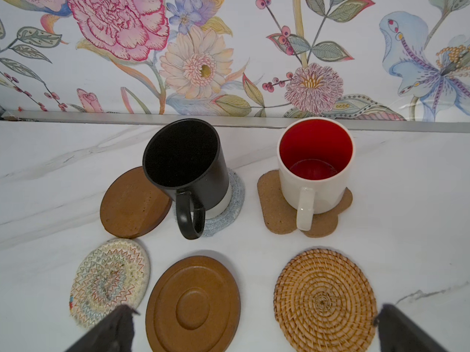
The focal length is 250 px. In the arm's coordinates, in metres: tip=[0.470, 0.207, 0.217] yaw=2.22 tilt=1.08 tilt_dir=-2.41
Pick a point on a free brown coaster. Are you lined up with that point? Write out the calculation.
Free brown coaster: pixel (192, 313)
Going straight down, the gripper lands at: (283, 349)
Offset right in the image ~ -0.099 m
Offset up in the image ~ 0.031 m
Image right, in the arm's axes = (cos(yaw), sin(yaw)) = (cos(2.22), sin(2.22)) = (-0.605, 0.797)
Image up, in the arm's axes = (-sin(yaw), cos(yaw)) = (-0.797, -0.605)
Move = offset right * image right + offset up * image up = -0.099 * (-0.605, 0.797) + 0.031 * (-0.797, -0.605) = (0.035, -0.098) m
Target = tip + move = (0.470, 0.207) + (0.035, -0.098) = (0.505, 0.109) m
Distance to move = sqrt(0.035**2 + (-0.098)**2) = 0.104 m
Lined up (within 0.02 m)? 0.104 >= 0.02, so no
